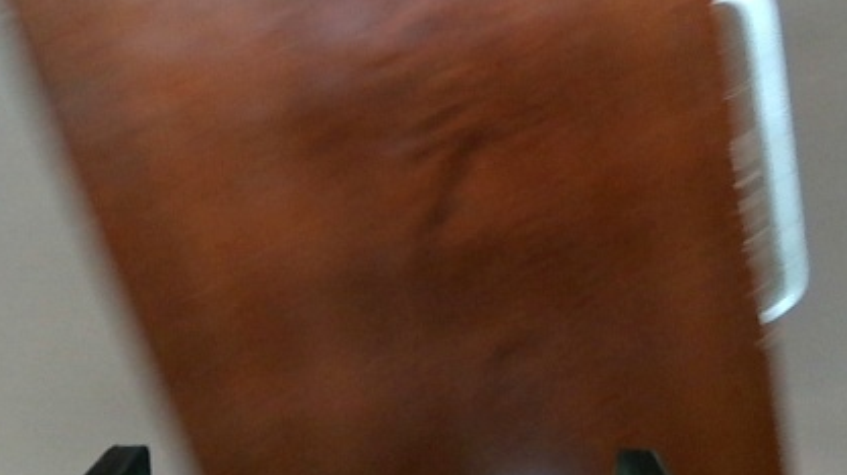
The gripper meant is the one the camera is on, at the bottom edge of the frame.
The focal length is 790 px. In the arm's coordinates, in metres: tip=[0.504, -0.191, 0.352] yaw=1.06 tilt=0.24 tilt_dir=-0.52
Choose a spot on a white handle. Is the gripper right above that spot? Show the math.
White handle: at (750, 3)
Going straight down, the gripper lands at: (407, 207)
Gap right in the image ≈ 0.209 m
Gap up in the image ≈ 0.049 m
Image right, in the arm's axes = (cos(yaw), sin(yaw)) = (cos(1.06), sin(1.06)) = (0.489, 0.872)
Image up, in the arm's axes = (-sin(yaw), cos(yaw)) = (-0.872, 0.489)
Move = gap right × image right + gap up × image up = 0.209 × (0.489, 0.872) + 0.049 × (-0.872, 0.489) = (0.059, 0.206) m
New position = tip + move = (0.504, -0.191) + (0.059, 0.206) = (0.563, 0.015) m
Distance to move = √(0.059² + 0.206²) = 0.214 m
Lined up (within 0.02 m)? 0.214 ≥ 0.02, so no
